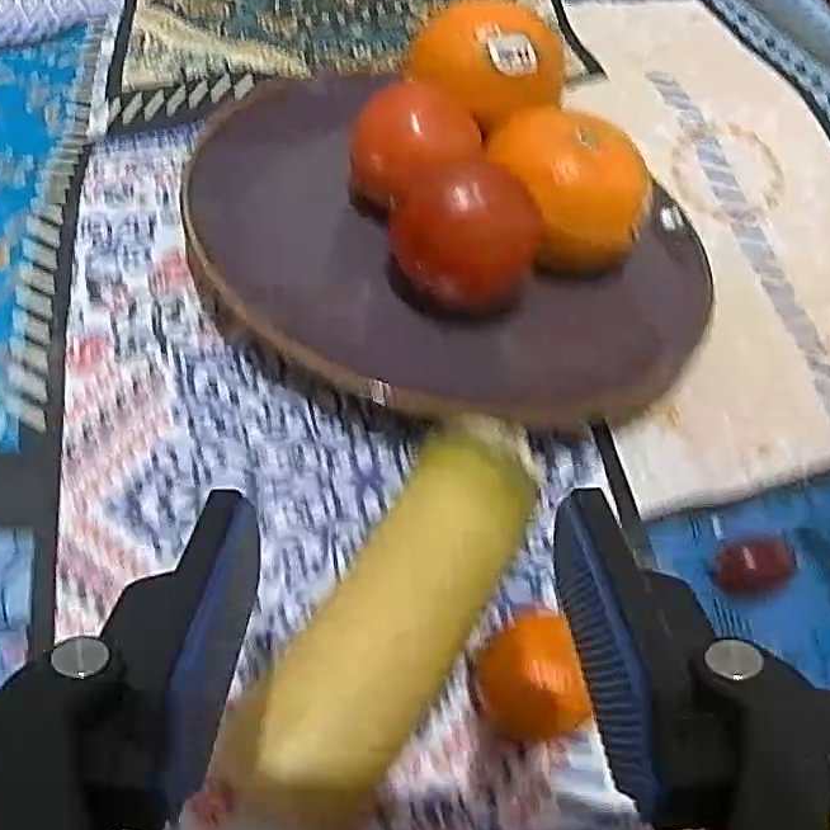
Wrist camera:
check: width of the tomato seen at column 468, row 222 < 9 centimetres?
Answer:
Yes.
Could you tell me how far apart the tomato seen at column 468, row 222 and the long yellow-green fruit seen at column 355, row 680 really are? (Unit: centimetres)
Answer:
13.4
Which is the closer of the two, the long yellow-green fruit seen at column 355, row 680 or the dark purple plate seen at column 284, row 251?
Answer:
long yellow-green fruit
